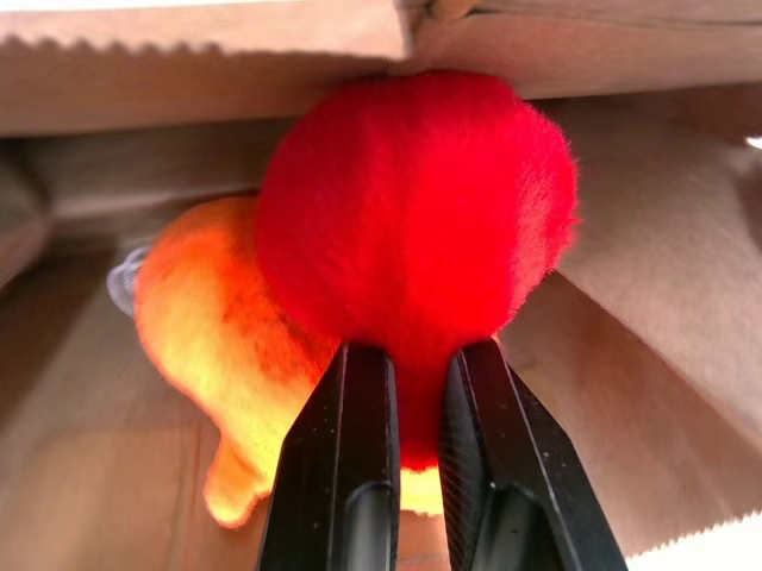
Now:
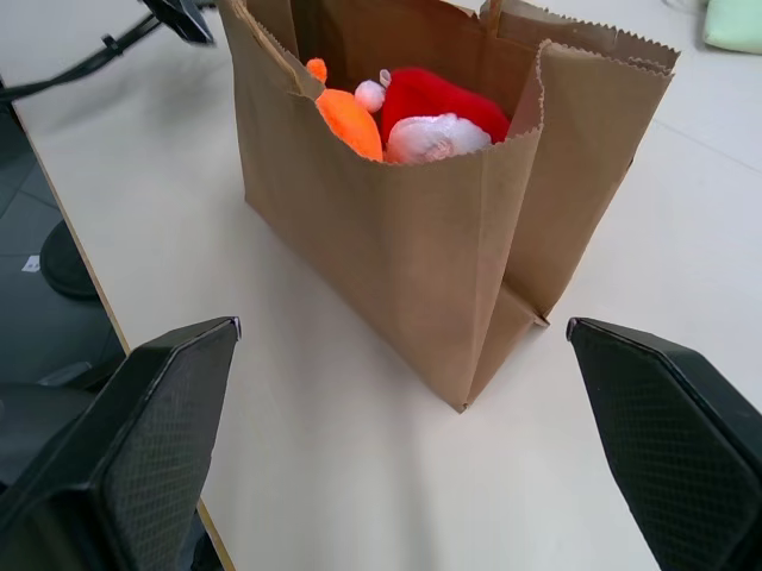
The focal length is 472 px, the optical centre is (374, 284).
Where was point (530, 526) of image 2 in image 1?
out of view
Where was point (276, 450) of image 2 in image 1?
out of view
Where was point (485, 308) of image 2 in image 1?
out of view
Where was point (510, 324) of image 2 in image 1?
out of view
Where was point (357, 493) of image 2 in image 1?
out of view
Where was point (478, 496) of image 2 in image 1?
out of view
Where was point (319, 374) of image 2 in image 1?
out of view
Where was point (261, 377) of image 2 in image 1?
out of view
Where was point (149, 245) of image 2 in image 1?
out of view
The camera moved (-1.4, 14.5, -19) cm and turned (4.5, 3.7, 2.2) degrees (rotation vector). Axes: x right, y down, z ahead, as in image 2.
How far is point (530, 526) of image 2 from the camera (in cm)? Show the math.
Same point in image 1: out of view, so can't triangulate
Estimated depth ≈ 19.1 cm
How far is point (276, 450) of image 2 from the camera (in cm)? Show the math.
Same point in image 1: out of view, so can't triangulate
Estimated depth ≈ 22.0 cm
